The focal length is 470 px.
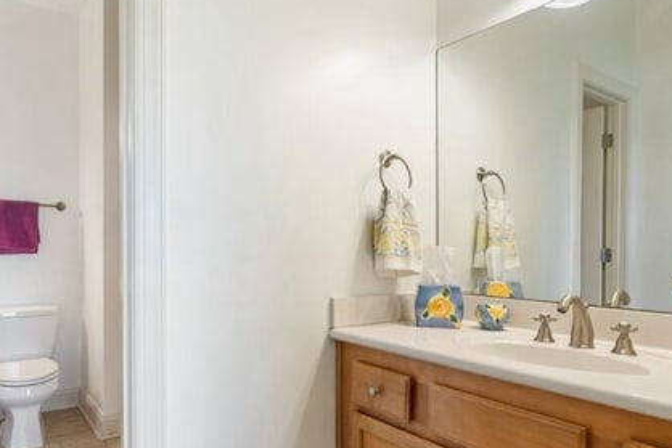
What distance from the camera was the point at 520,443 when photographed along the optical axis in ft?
3.55

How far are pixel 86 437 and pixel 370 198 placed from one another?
2.13 metres

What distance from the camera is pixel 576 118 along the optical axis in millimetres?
1665

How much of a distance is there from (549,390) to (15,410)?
249cm

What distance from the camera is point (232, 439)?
133cm

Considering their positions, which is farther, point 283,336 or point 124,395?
point 283,336

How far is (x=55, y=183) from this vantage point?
2882 millimetres

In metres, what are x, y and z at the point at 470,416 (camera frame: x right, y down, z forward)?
(0.32, 0.48, 1.18)

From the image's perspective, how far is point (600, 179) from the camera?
1590 mm

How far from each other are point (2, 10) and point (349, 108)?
8.25 feet

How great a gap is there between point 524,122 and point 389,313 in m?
0.84

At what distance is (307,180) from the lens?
1.55m

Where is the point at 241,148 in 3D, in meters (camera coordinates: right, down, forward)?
(-0.29, -0.22, 1.40)

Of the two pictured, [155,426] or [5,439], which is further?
[5,439]

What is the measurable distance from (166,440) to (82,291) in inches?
83.7

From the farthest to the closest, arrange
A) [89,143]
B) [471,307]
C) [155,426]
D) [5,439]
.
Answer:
[89,143]
[5,439]
[471,307]
[155,426]

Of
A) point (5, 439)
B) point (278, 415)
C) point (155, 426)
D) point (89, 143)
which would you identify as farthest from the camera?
point (89, 143)

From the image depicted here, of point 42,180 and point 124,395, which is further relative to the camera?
point 42,180

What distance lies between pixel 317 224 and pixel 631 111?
0.98 metres

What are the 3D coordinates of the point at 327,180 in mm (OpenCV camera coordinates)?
(-37, -142, 1600)

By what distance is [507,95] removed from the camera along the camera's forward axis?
1859 millimetres

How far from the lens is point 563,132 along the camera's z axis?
1714 millimetres

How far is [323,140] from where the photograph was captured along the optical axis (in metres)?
1.60
